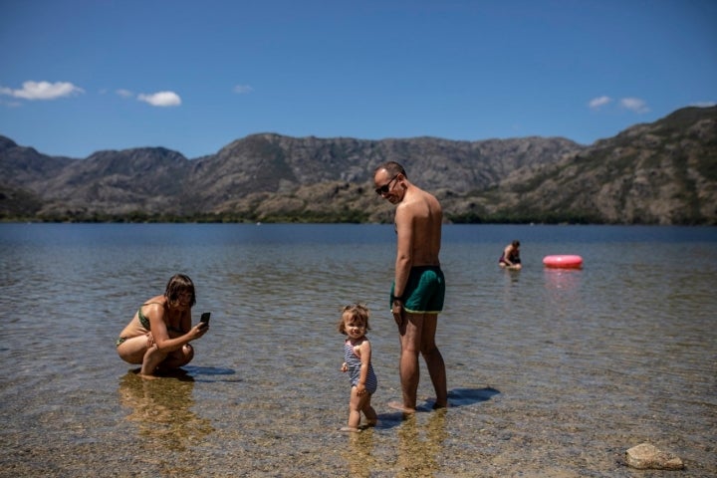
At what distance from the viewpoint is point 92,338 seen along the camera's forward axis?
1527 centimetres

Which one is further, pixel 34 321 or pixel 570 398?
pixel 34 321

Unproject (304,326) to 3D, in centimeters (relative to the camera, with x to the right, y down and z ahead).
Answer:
(-160, 256, 1764)

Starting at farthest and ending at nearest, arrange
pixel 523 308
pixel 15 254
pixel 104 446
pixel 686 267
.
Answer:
1. pixel 15 254
2. pixel 686 267
3. pixel 523 308
4. pixel 104 446

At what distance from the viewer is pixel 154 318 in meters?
10.8

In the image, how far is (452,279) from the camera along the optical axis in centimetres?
3359

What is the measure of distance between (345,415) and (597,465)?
12.0 ft

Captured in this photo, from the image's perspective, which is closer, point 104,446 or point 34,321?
point 104,446

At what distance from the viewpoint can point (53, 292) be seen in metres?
25.5

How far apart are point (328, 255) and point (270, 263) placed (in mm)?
11870

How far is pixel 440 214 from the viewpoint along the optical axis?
8.83 metres

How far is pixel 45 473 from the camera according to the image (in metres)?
6.78

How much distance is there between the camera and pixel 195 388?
10.7m

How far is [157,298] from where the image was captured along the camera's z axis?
11.0m

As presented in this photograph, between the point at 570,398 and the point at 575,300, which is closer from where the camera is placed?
the point at 570,398

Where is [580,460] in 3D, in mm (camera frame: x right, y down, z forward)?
(2726, 2726, 7379)

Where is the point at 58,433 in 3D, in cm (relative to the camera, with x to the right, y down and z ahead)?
(-406, 263, 812)

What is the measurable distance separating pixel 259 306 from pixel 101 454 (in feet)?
48.2

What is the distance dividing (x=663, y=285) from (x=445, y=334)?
61.8 feet

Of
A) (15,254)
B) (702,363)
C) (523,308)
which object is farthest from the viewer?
(15,254)

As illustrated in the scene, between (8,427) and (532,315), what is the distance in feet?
52.2

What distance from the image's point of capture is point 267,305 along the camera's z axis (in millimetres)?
22297

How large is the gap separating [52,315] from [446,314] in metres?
12.7
